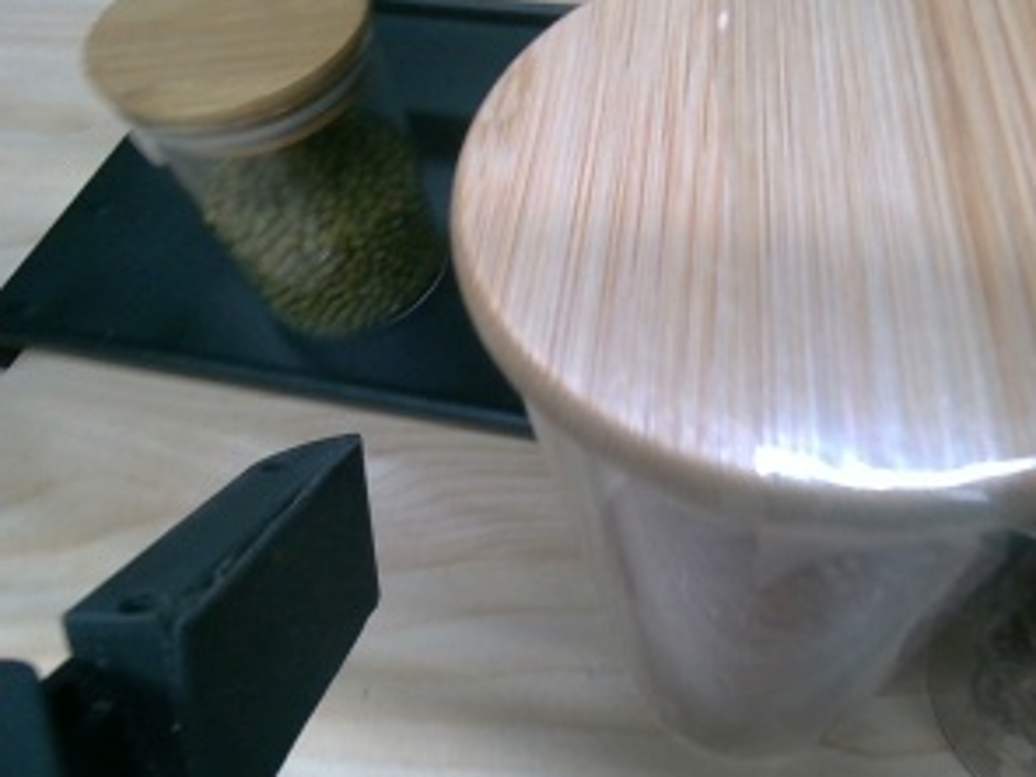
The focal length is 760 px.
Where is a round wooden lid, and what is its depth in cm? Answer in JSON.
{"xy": [208, 57], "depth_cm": 18.1}
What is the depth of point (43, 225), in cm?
28.8
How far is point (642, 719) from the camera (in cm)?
18.2
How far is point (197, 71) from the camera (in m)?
0.179
